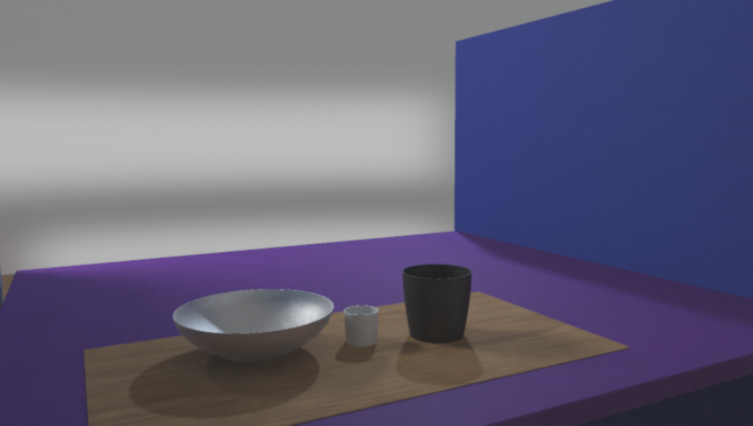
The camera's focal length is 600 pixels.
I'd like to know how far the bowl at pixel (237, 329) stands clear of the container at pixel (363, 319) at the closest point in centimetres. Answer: Around 2.1 centimeters
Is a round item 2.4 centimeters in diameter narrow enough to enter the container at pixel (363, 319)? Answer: Yes
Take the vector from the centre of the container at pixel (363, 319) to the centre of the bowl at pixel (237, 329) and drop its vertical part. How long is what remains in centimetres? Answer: Around 14.7 centimeters
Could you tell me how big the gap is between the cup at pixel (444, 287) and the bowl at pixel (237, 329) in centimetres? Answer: Around 10.6 centimeters
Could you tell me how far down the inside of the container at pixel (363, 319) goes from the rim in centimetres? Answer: Around 4.3 centimeters
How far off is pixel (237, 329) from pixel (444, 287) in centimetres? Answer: Around 30.3 centimeters
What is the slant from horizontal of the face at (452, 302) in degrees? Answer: Around 85°
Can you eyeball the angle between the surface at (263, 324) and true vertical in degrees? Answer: Around 57°
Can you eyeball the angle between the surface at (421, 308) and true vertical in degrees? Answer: Around 6°
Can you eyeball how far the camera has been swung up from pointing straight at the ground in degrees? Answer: Around 83°
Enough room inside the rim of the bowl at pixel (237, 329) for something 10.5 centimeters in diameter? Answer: Yes
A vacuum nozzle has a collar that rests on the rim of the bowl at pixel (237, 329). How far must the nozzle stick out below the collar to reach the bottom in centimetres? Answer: Around 5.8 centimeters
